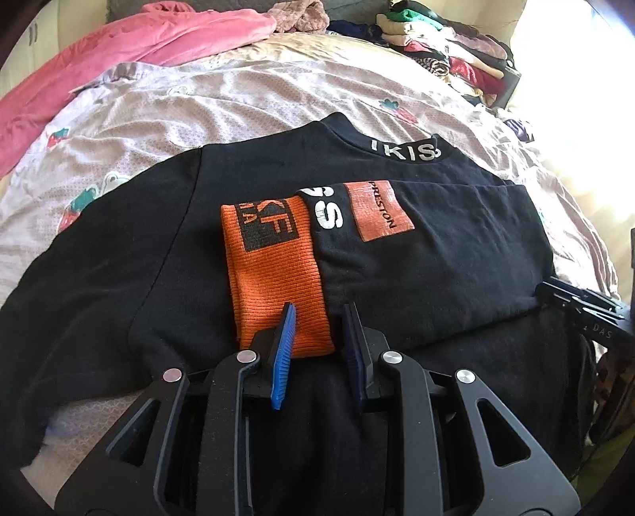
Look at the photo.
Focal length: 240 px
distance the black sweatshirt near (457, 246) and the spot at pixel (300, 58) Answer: 62.0 cm
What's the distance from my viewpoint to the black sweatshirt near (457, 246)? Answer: 16.0 cm
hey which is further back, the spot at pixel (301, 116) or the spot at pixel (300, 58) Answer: The spot at pixel (300, 58)
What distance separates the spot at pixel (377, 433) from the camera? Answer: 8.4 cm
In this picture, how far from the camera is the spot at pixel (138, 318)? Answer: 8.3 cm
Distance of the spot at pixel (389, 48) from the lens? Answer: 104.0 cm
